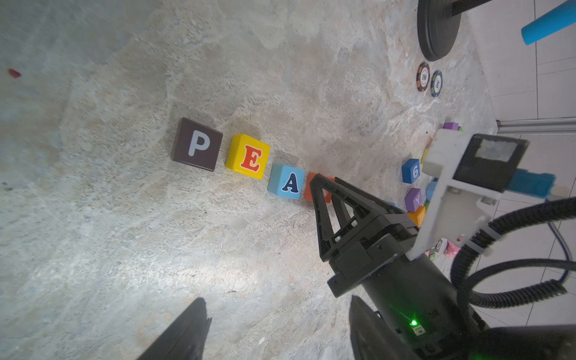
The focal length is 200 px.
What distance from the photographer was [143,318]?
15.9 centimetres

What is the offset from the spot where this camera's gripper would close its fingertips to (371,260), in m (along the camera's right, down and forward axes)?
(0.068, -0.001, 0.054)

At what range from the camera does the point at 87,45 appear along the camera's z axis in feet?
0.377

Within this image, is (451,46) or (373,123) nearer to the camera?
(373,123)

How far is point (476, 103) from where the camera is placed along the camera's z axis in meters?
0.488

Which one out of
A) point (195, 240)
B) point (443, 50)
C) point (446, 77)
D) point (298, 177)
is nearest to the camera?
point (195, 240)

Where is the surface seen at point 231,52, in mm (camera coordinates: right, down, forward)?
(-38, -100, 158)

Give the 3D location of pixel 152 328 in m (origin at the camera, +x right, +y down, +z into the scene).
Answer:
(-0.104, 0.106, 0.164)

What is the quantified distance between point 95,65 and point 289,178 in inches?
5.98

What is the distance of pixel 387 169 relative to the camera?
0.319m

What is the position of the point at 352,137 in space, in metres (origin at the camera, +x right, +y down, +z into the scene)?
(0.093, -0.062, 0.258)

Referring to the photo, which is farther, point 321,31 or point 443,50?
point 443,50

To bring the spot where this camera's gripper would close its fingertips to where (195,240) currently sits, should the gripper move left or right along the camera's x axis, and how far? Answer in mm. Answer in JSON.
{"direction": "left", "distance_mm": 71}

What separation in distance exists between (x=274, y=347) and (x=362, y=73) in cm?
33.3

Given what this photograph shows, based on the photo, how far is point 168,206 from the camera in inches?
6.05

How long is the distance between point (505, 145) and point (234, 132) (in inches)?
7.27

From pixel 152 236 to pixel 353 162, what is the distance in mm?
236

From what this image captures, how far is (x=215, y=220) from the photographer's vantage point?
0.177m

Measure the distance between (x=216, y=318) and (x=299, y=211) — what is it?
130mm

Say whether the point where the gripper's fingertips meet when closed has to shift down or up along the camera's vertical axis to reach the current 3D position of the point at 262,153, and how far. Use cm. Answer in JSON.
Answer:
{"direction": "up", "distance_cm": 7.9}

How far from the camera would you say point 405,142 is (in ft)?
1.095

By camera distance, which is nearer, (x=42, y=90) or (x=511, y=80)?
(x=42, y=90)

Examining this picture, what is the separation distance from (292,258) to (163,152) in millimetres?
170

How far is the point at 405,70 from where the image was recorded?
295 mm

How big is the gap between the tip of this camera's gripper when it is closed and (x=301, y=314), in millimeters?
202

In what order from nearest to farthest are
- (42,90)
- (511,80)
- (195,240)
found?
(42,90) < (195,240) < (511,80)

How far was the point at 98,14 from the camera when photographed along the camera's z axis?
0.115 metres
